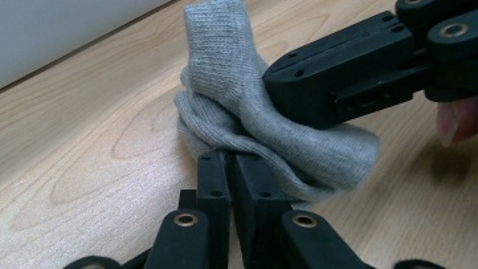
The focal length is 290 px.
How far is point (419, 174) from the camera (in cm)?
13.1
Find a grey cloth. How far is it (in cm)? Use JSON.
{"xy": [319, 161], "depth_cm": 8.7}
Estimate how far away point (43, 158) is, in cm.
11.9
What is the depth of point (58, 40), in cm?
14.1
